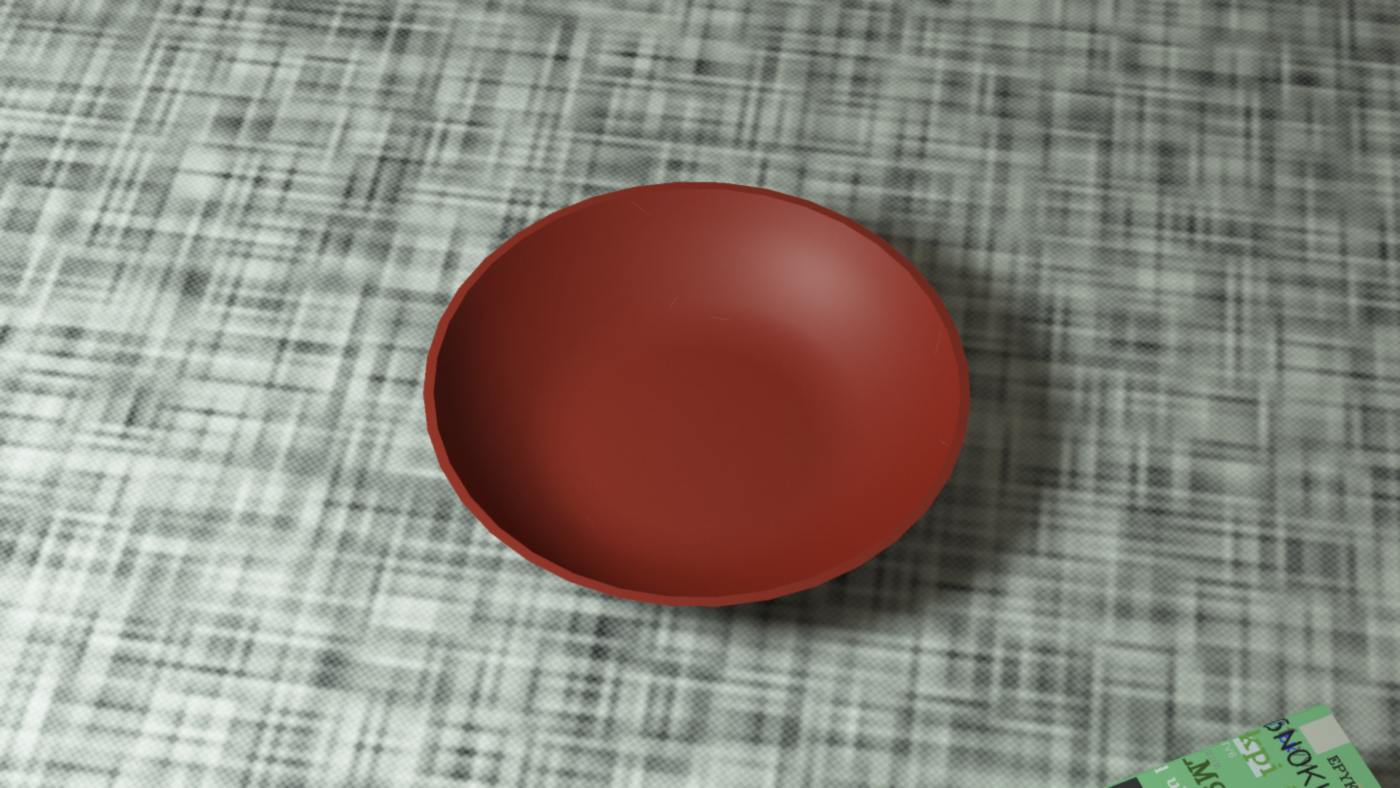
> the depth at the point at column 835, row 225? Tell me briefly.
75.7 cm or so.
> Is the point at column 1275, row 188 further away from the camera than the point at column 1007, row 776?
Yes.
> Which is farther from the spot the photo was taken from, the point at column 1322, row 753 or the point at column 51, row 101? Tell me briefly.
The point at column 51, row 101 lies farther out.
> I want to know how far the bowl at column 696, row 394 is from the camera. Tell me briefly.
That's 74.9 cm.
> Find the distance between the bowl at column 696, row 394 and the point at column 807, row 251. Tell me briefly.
My estimate is 5.8 cm.
